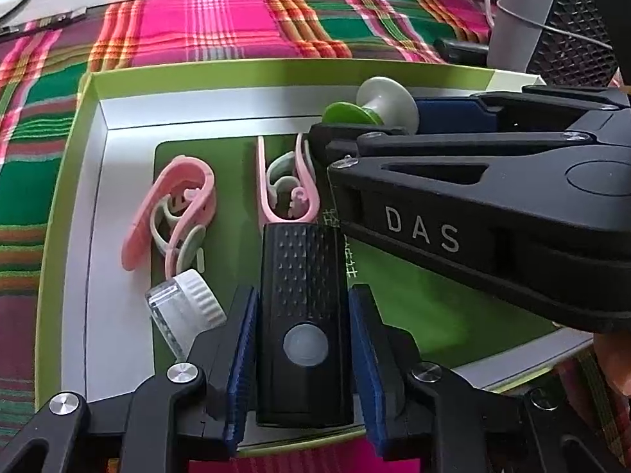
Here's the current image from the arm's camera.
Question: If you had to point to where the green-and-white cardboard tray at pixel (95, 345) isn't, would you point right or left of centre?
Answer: right

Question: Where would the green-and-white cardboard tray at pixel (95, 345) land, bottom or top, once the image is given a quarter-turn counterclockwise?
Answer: bottom

